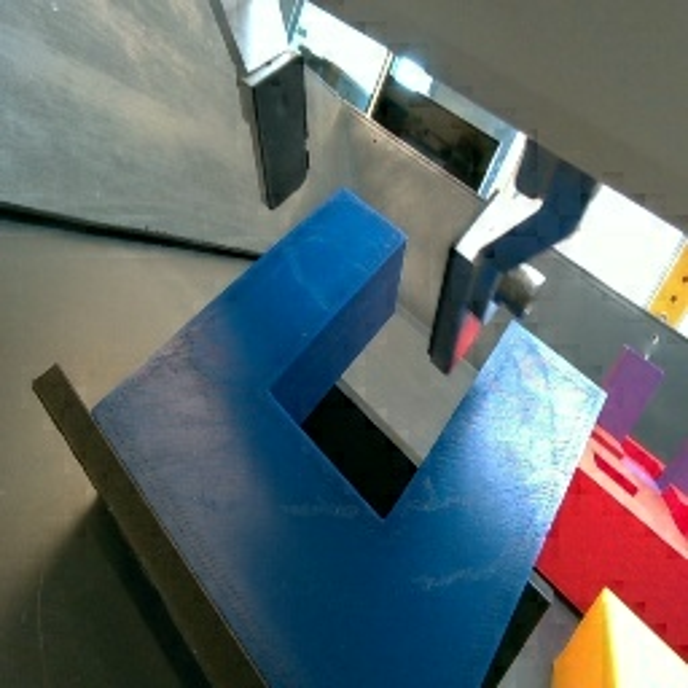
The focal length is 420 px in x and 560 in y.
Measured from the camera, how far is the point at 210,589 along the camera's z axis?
0.288 feet

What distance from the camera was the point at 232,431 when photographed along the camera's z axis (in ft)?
0.50

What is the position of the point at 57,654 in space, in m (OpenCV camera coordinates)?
(-0.064, 0.054, 0.095)

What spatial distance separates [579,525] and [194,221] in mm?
295

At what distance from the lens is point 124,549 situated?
0.12 m

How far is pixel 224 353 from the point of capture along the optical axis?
0.454ft

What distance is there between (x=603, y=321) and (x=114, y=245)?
0.50 m

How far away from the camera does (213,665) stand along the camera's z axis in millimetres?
74

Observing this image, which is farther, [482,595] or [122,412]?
[122,412]

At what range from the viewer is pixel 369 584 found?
3.56 inches

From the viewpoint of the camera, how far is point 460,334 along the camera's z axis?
15.2 centimetres

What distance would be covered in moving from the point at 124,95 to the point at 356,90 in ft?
7.54

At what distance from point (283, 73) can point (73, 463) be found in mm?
144

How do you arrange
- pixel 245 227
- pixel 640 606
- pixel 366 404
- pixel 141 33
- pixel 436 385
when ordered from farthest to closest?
pixel 436 385 → pixel 245 227 → pixel 141 33 → pixel 640 606 → pixel 366 404

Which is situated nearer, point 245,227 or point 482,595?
point 482,595

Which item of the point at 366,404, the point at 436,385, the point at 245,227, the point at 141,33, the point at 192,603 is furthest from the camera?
the point at 436,385

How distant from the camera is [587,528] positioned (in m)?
0.22

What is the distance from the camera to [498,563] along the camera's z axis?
92 mm

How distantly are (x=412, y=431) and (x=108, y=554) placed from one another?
8.33 inches

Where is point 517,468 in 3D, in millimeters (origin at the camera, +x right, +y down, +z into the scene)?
(45, 23, 104)

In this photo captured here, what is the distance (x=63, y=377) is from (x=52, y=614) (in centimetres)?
4.3

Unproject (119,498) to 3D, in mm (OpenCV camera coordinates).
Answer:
(-45, 24, 86)

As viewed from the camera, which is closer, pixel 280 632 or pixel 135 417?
pixel 280 632
